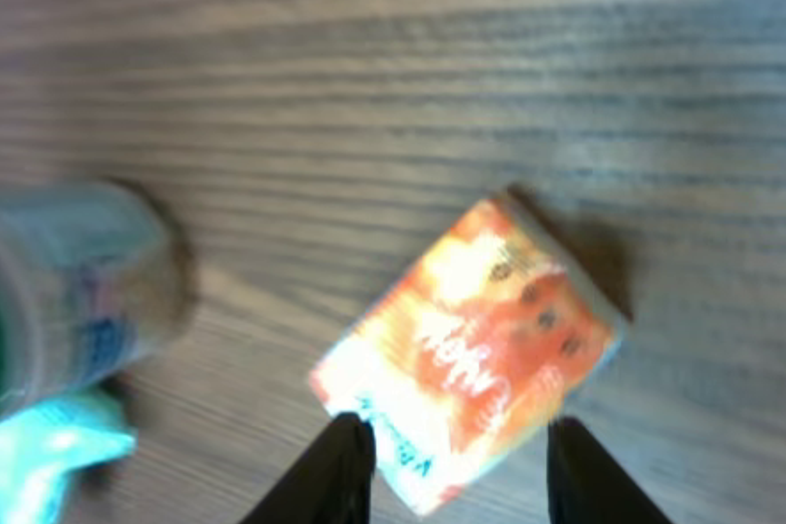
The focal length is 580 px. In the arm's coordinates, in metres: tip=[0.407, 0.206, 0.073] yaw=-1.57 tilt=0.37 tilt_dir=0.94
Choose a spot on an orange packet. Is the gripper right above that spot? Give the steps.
Orange packet: at (456, 366)
Spot straight below the gripper: (531, 340)
Gap right in the image ≈ -0.019 m
Gap up in the image ≈ -0.009 m
Image right, in the arm's axes = (cos(yaw), sin(yaw)) = (cos(-1.57), sin(-1.57)) = (0.001, -1.000)
Image up, in the arm's axes = (-sin(yaw), cos(yaw)) = (1.000, 0.001)
Move = gap right × image right + gap up × image up = -0.019 × (0.001, -1.000) + (-0.009) × (1.000, 0.001) = (-0.009, 0.019) m
New position = tip + move = (0.407, 0.206) + (-0.009, 0.019) = (0.398, 0.225) m
Length of the move = √((-0.009)² + 0.019²) = 0.021 m
Lined up (within 0.02 m)? 0.021 ≥ 0.02, so no
